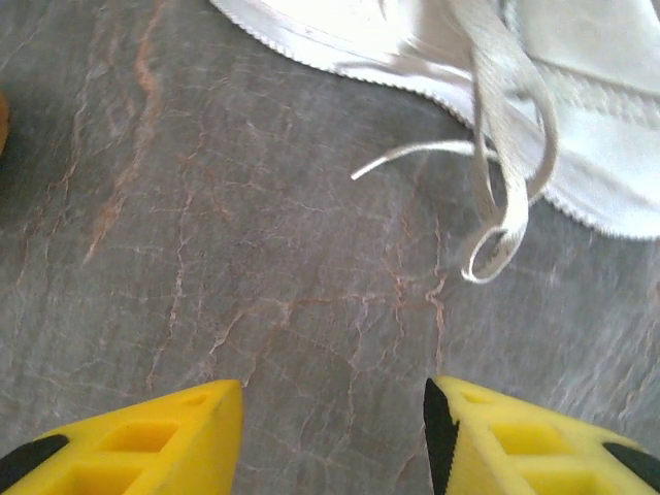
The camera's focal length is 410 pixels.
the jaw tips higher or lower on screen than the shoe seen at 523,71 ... Lower
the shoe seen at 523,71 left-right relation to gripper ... Right
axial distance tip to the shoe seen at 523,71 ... 0.061 meters
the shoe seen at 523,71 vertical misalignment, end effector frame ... 0.067 meters up
